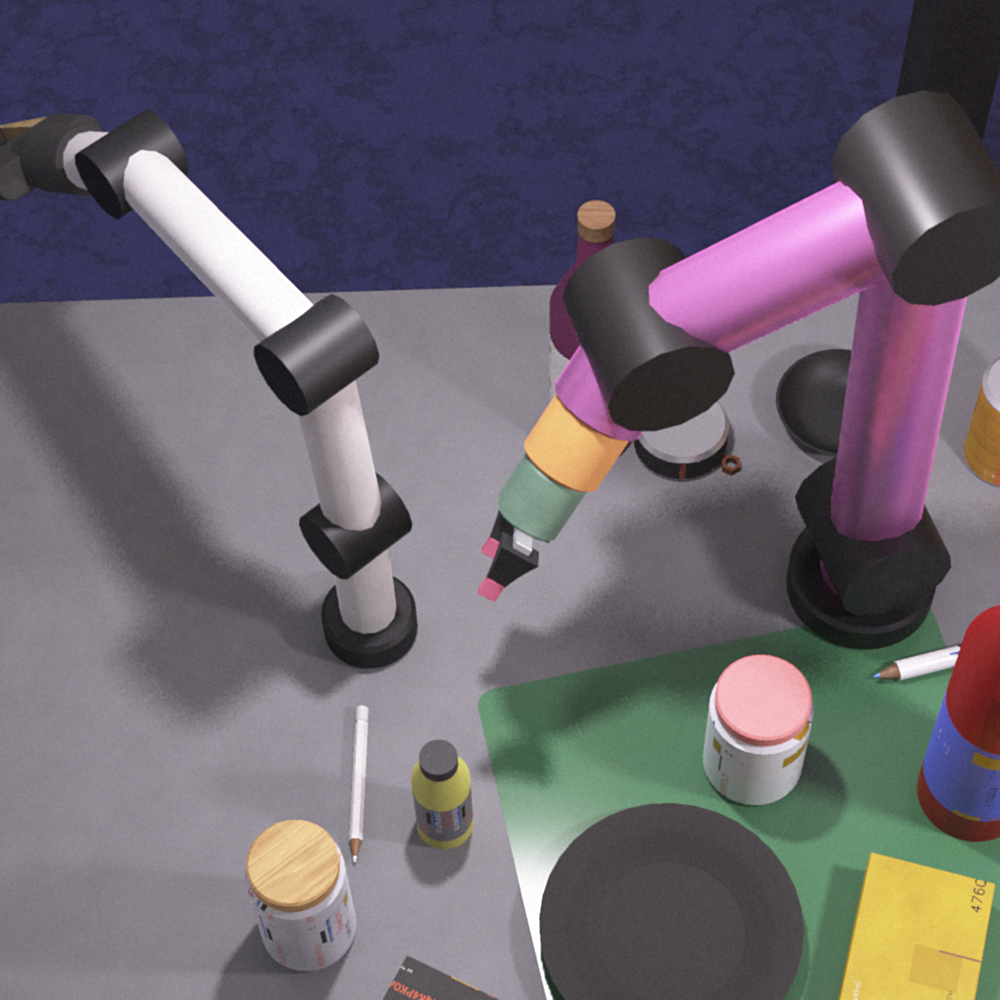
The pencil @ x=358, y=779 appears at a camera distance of 1.75 meters.
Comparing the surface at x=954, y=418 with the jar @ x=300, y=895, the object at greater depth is the surface at x=954, y=418.
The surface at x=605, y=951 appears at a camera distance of 1.67 meters.
